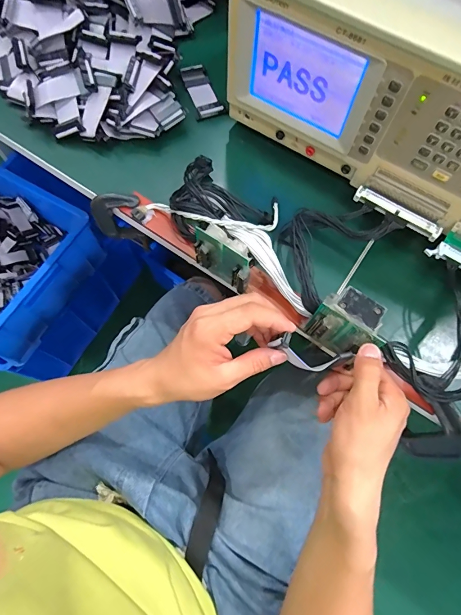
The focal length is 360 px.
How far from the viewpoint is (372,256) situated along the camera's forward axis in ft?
1.412

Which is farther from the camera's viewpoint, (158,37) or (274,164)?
(158,37)

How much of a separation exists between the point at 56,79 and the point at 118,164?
0.408 feet

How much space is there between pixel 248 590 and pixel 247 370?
25.6cm

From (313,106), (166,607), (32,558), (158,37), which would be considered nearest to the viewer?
(32,558)

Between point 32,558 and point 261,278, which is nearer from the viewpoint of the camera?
point 32,558

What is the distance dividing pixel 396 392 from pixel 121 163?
0.436 m

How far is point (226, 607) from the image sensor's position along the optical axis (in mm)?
368

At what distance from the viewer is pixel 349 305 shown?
318 mm

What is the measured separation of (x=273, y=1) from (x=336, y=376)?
0.354 m

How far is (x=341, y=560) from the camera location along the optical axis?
0.967 feet

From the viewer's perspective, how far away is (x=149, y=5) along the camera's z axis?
497 mm

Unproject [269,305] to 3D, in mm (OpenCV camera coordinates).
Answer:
(36, -2, 328)

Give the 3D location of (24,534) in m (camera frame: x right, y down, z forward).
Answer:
(-0.164, 0.181, 0.284)

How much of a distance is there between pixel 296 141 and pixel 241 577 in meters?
0.508

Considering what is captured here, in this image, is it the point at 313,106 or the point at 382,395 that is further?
the point at 313,106

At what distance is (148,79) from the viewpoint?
1.492 feet

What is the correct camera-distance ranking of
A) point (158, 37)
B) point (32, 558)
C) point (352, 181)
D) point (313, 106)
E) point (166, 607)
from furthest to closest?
point (158, 37) > point (352, 181) > point (313, 106) > point (166, 607) > point (32, 558)

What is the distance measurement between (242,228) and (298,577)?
0.348 meters

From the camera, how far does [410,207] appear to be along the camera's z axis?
411 millimetres

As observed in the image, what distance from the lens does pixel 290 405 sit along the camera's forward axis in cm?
48.9

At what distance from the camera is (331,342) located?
14.82 inches

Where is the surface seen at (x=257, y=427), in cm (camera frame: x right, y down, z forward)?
(3.9, 17.0, 50.6)
